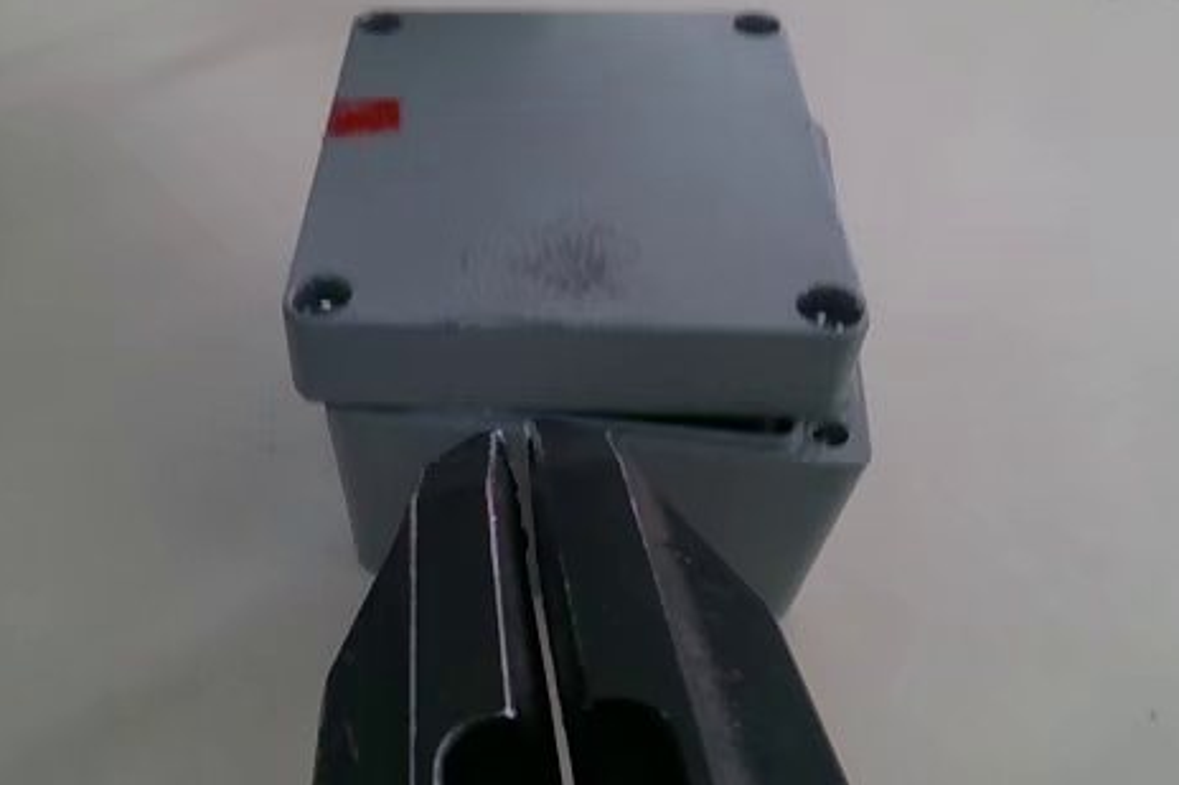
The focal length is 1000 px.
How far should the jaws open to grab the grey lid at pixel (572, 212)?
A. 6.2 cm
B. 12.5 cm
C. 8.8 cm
A. 6.2 cm
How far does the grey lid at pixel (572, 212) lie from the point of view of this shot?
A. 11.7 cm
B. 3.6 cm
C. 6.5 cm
A. 11.7 cm
